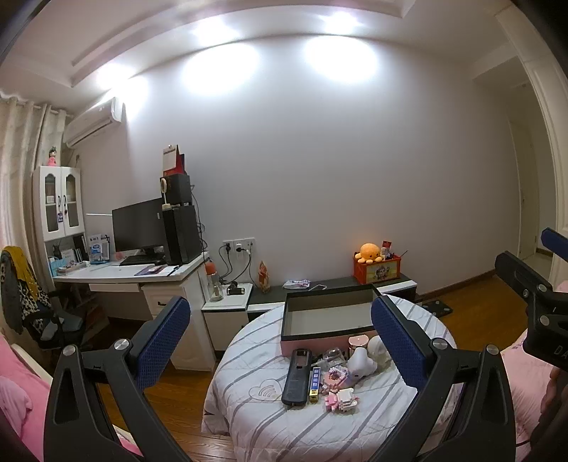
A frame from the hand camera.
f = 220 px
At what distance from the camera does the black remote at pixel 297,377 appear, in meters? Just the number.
0.35
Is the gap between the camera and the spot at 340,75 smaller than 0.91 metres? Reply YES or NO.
NO
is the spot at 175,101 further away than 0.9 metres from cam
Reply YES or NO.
YES
